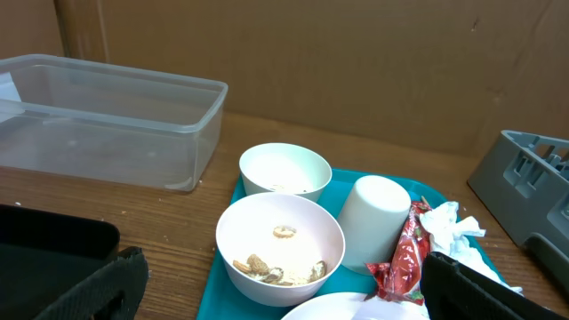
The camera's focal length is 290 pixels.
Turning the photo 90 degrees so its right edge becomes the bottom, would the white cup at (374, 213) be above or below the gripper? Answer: below
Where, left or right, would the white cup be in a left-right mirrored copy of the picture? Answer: left
